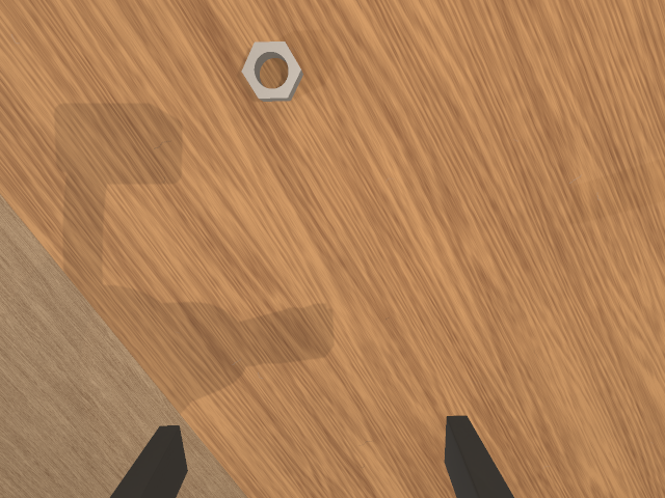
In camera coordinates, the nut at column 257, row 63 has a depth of 189 mm.
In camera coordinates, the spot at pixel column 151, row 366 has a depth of 246 mm.
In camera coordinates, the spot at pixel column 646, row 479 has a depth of 266 mm.
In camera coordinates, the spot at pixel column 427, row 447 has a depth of 261 mm.
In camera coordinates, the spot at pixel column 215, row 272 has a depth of 229 mm.
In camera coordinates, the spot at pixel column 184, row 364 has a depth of 246 mm.
